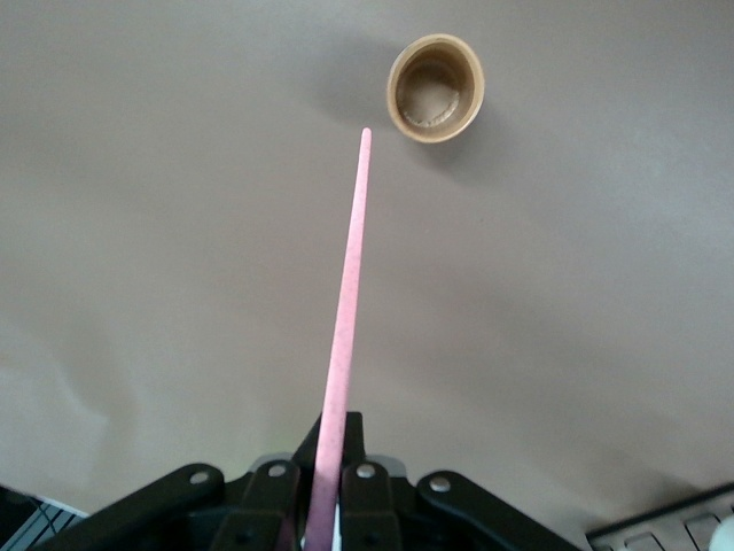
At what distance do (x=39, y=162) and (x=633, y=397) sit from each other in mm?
819

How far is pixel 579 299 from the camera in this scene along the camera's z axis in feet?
1.81

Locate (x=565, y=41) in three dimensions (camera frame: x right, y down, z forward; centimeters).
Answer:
(20.3, -24.4, 45.5)

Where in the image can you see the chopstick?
(348, 309)

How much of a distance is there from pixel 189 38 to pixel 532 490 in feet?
2.46

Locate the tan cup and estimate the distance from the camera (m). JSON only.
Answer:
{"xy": [437, 88], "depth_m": 0.473}

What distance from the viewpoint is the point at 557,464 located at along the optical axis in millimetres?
638

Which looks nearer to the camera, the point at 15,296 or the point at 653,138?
the point at 653,138

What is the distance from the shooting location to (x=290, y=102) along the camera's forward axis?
0.49 metres

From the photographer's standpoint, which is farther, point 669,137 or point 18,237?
point 18,237

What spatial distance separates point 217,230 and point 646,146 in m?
0.51

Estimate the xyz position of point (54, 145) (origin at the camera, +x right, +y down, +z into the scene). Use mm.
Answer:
(-380, -159, 529)

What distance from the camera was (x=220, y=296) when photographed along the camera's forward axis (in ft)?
1.91

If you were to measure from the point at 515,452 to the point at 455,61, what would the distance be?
523 millimetres

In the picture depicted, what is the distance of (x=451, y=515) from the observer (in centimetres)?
10.1

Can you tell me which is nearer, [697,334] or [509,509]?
[509,509]

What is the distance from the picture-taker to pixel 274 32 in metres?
0.47

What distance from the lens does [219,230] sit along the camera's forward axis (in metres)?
0.55

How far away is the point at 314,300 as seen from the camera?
57.6cm
